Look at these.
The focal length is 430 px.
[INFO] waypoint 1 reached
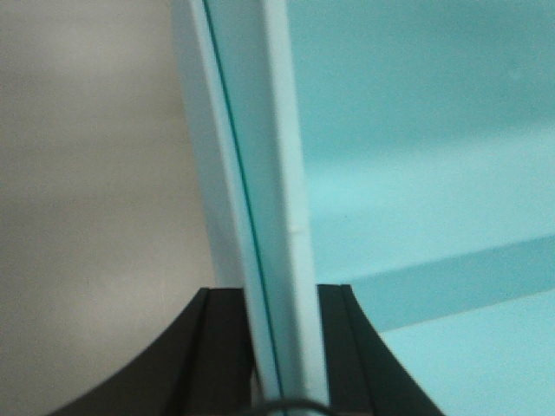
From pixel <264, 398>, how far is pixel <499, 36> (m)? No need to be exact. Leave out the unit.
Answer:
0.21
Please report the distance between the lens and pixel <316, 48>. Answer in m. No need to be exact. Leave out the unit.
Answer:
0.22
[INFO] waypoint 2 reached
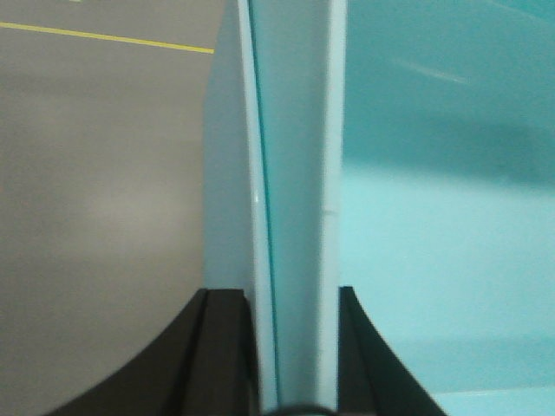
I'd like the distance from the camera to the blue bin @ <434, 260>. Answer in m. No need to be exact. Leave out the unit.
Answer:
0.23
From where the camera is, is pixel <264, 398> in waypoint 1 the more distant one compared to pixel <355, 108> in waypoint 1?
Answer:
No
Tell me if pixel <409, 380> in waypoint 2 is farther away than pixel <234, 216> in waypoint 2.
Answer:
No
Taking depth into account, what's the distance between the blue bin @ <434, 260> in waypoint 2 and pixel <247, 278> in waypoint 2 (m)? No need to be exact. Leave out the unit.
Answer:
0.15
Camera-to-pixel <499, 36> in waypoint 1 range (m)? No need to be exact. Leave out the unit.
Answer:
0.22
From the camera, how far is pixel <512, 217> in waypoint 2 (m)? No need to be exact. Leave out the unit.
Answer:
0.24
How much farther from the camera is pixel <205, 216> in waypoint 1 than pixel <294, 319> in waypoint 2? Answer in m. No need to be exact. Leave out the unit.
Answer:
0.22
